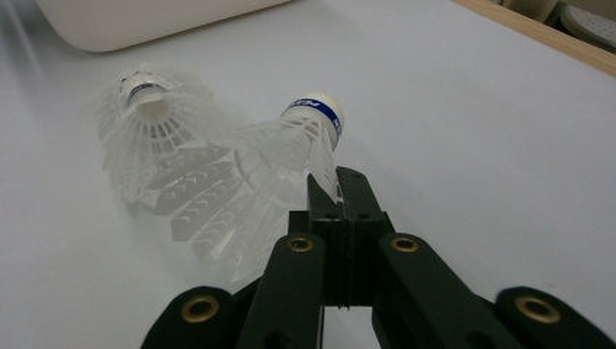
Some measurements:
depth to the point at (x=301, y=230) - 0.083 m
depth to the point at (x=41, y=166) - 0.185 m
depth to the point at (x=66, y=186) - 0.177 m
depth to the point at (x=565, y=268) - 0.160 m
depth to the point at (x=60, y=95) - 0.224 m
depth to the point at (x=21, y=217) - 0.164 m
